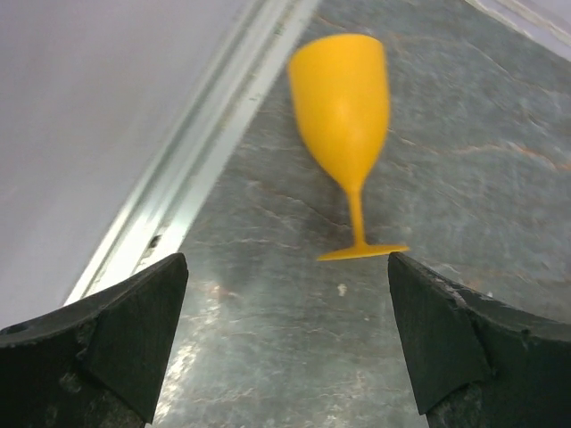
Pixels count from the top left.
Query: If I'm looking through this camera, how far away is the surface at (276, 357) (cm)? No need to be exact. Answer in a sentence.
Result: Seen from the camera, the surface at (276, 357) lies at a depth of 31 centimetres.
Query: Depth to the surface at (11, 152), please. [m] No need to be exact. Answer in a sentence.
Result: From the viewpoint of this photo, the surface at (11, 152) is 0.29 metres away.
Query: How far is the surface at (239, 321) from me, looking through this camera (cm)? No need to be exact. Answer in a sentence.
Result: The surface at (239, 321) appears at a camera distance of 31 centimetres.
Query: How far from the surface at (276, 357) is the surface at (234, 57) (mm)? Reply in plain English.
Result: Straight-line distance, the surface at (234, 57) to the surface at (276, 357): 301 millimetres.
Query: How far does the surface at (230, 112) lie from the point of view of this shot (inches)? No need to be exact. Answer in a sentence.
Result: From the viewpoint of this photo, the surface at (230, 112) is 13 inches away.
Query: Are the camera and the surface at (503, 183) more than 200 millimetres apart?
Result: yes
